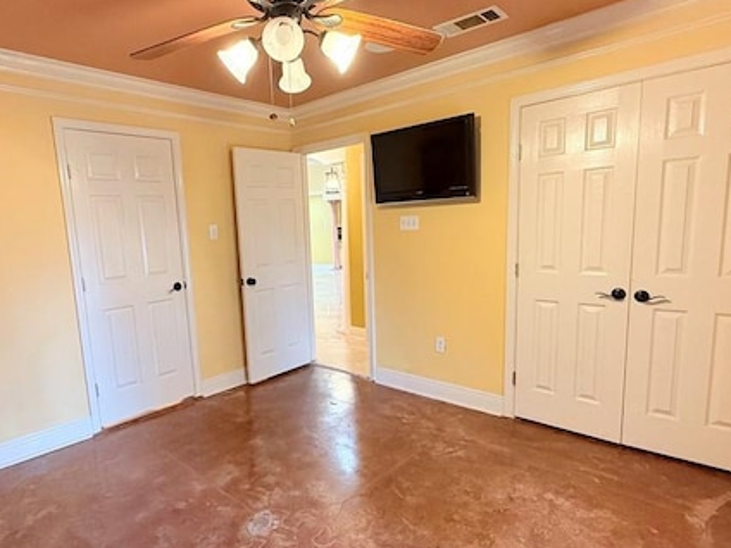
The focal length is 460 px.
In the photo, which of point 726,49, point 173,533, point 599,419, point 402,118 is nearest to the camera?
point 173,533

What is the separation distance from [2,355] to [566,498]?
3.17m

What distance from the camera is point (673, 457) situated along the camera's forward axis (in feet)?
8.95

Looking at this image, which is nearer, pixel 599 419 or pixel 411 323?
pixel 599 419

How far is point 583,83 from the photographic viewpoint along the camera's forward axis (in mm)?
2780

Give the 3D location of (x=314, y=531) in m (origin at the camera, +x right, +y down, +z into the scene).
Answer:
(-0.24, 1.16, 2.02)

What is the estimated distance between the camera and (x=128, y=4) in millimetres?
2024

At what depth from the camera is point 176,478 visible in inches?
95.0

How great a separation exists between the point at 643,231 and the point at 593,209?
0.27m

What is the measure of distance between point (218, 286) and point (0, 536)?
2194 mm

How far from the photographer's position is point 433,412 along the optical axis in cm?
334

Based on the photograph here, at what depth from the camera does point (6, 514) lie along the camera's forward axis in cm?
205

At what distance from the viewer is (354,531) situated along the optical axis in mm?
2032

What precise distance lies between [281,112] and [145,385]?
2.58m

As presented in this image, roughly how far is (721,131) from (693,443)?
1569 millimetres

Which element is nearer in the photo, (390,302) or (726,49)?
(726,49)

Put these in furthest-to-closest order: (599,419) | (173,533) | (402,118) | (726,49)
(402,118) → (599,419) → (726,49) → (173,533)

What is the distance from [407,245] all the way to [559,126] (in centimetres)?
124

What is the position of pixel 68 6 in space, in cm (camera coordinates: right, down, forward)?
(-136, -122, 198)

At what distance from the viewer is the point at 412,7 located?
2378 millimetres

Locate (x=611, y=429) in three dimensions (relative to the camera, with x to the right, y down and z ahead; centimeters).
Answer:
(139, 91, 289)

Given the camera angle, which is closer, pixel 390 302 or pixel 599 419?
pixel 599 419

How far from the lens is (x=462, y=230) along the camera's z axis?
333 cm
